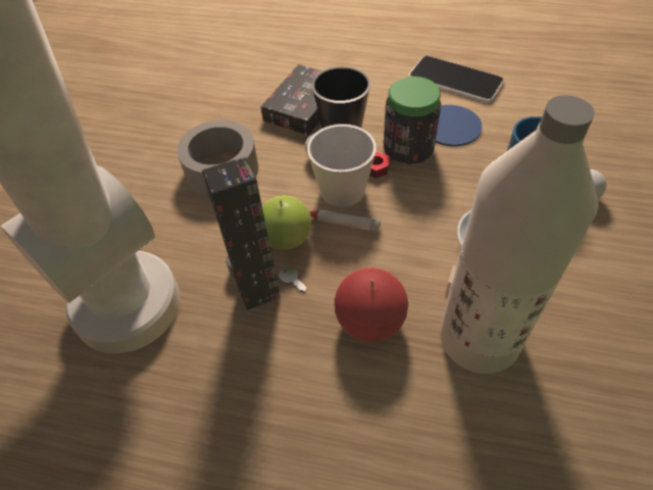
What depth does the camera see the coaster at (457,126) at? 80.4 cm
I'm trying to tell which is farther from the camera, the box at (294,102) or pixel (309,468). The box at (294,102)
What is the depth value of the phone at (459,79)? 86.6 cm
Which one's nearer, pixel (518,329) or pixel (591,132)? Pixel (518,329)
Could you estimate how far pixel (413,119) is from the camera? 69.7 cm
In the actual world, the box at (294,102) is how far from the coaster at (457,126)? 24.7 cm
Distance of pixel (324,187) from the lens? 69.2 cm
